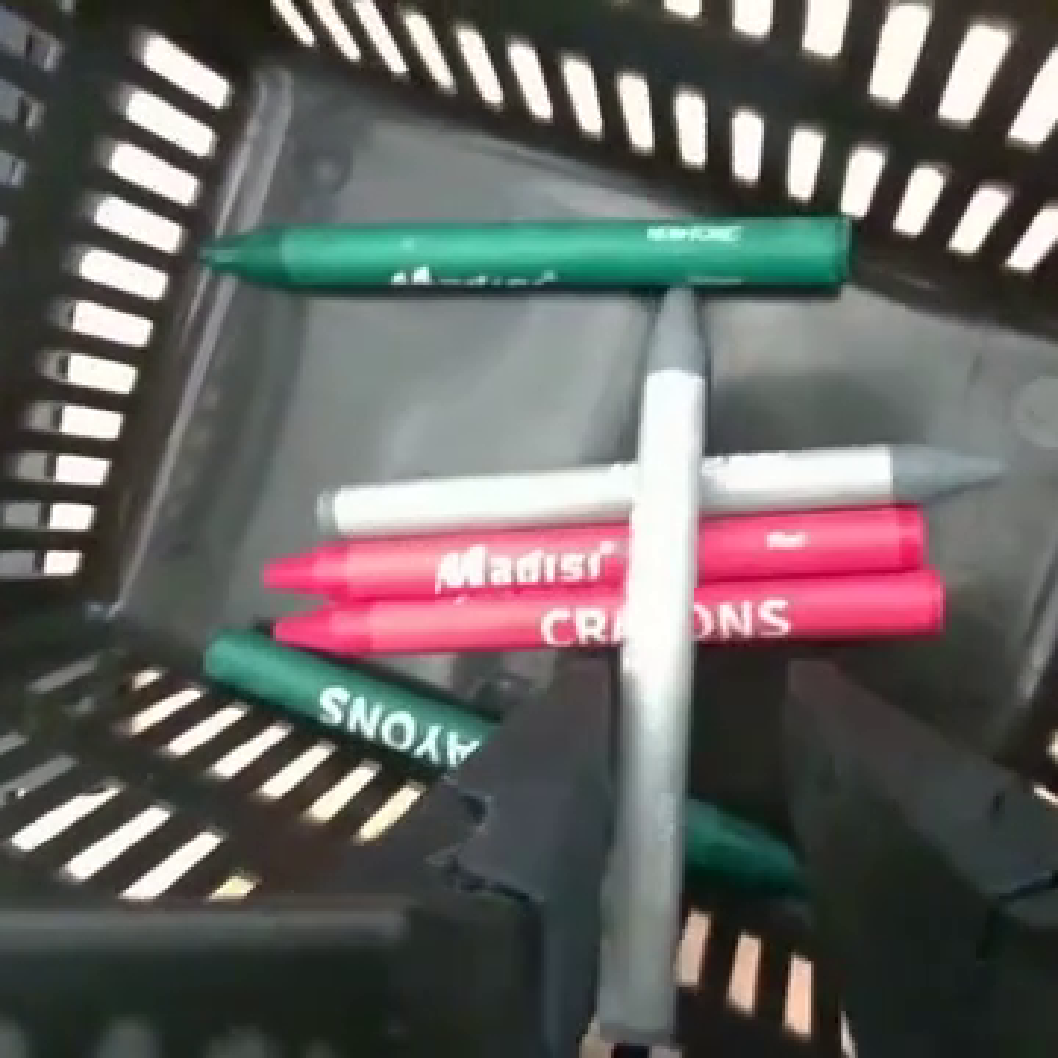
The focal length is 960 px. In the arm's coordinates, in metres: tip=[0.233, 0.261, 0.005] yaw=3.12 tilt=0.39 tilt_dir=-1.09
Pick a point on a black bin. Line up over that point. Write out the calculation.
Black bin: at (39, 383)
Going straight down, the gripper lands at: (720, 675)
Offset right in the image ≈ -0.094 m
Offset up in the image ≈ 0.039 m
Image right, in the arm's axes = (cos(yaw), sin(yaw)) = (cos(3.12), sin(3.12)) = (-1.000, 0.022)
Image up, in the arm's axes = (-sin(yaw), cos(yaw)) = (-0.022, -1.000)
Move = offset right * image right + offset up * image up = -0.094 * (-1.000, 0.022) + 0.039 * (-0.022, -1.000) = (0.093, -0.041) m
Goal = tip + move = (0.233, 0.261) + (0.093, -0.041) = (0.326, 0.220) m
Length of the move = sqrt(0.093^2 + (-0.041)^2) = 0.102 m
Lined up already (within 0.02 m)? 0.102 >= 0.02, so no
